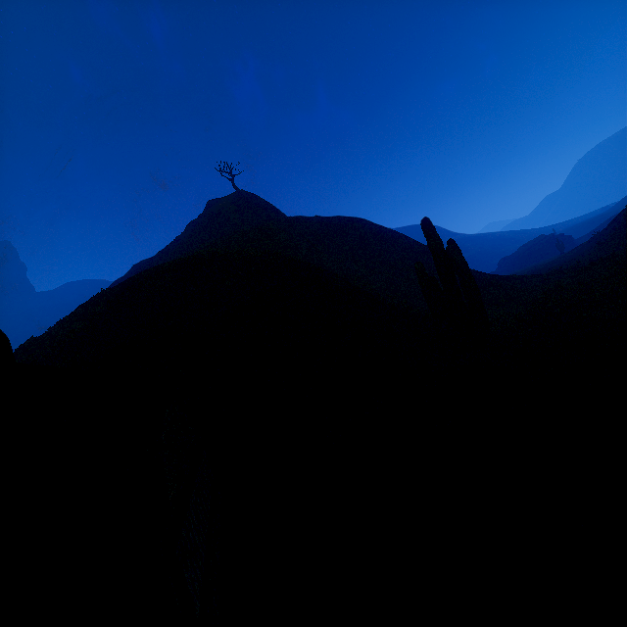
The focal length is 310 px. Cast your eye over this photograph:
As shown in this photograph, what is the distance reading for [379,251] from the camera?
2714 centimetres

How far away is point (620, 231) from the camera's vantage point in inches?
1019

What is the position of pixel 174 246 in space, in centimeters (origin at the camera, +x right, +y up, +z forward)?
(-1578, 764, 3569)

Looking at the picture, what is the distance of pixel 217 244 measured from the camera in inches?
801

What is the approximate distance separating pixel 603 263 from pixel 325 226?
18881 millimetres

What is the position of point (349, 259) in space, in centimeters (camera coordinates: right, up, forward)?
(300, 456, 2627)

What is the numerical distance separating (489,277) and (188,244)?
27768mm

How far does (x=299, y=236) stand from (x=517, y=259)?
215ft

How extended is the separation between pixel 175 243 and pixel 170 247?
99 centimetres

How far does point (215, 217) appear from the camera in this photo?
3409cm

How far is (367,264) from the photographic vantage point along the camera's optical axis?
85.9 feet

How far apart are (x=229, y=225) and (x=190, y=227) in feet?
34.1

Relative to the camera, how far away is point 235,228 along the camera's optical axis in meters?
29.3

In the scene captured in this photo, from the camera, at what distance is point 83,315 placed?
11.3m

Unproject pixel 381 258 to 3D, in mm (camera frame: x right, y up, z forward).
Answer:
(5783, 4701, 26625)

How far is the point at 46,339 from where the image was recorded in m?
14.1

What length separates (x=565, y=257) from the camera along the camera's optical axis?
38531 mm
